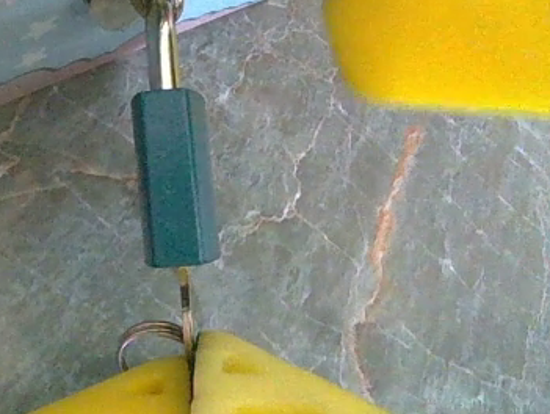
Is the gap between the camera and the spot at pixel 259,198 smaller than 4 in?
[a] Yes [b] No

b

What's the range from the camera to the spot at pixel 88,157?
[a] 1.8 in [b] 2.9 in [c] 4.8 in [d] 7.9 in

c

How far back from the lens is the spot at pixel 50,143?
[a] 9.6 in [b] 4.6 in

b

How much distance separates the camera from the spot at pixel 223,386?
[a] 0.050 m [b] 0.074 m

b

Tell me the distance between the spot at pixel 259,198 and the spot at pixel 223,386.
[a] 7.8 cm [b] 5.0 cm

a

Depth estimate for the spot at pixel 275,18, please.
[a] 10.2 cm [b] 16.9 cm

b

